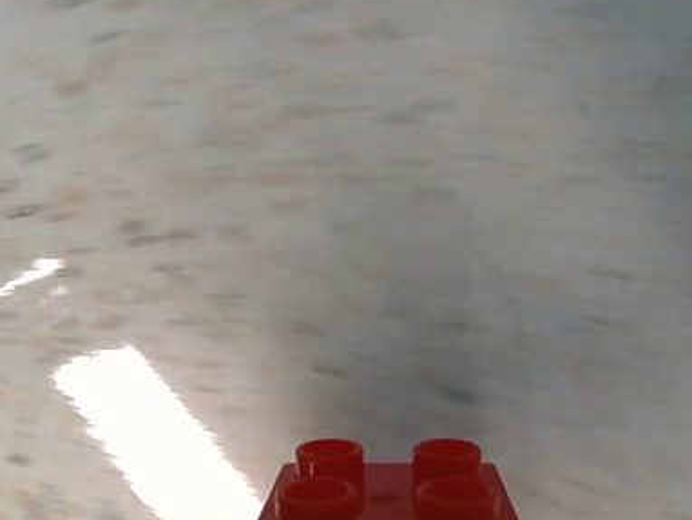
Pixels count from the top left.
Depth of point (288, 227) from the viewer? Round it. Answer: 5 inches
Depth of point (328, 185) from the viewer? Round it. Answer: 5 inches
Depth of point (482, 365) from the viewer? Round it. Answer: 5 inches
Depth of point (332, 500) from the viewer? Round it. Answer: 3 inches
